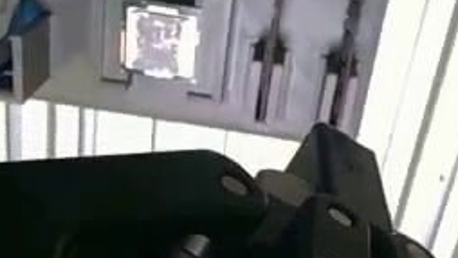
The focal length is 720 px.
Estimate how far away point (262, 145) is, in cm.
38.2
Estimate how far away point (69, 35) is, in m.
0.347
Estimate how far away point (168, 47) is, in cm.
33.8
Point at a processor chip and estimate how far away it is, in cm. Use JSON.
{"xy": [159, 33], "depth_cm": 33.4}
